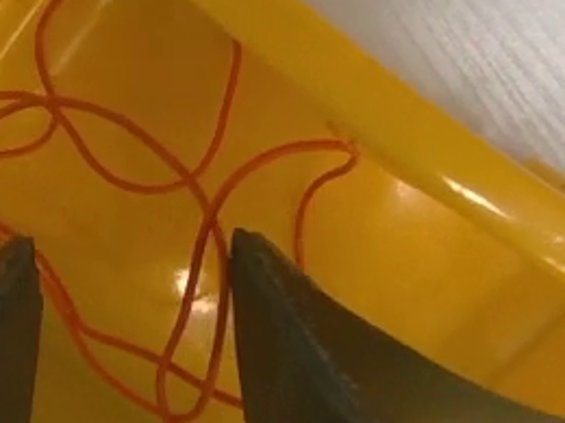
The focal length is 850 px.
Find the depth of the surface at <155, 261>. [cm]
It's about 20.8 cm away.
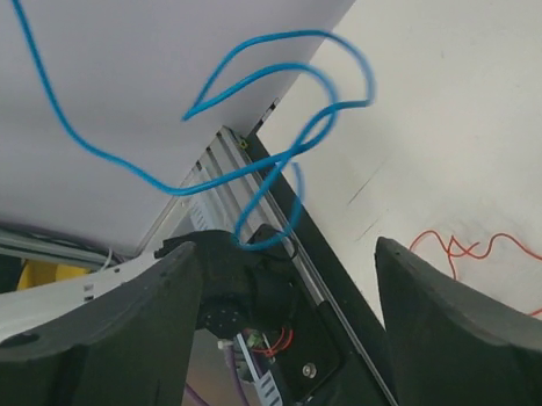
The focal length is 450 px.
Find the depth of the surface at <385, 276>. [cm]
It's about 13.6 cm away.
